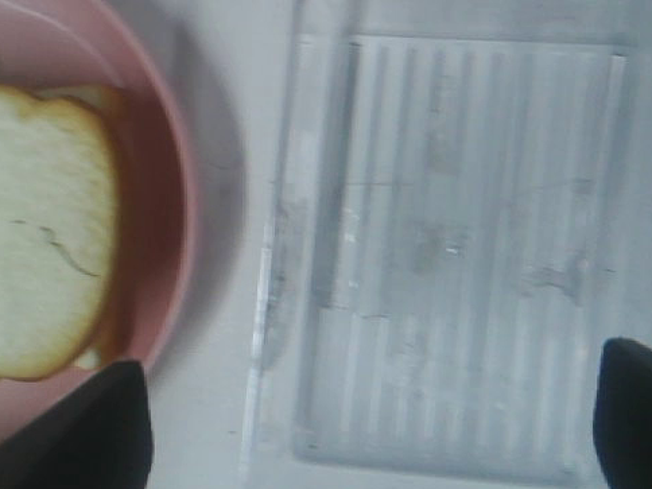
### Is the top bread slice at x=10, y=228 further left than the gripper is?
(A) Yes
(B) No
A

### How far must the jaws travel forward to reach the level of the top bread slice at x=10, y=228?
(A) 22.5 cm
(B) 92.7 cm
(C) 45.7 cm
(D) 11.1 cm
D

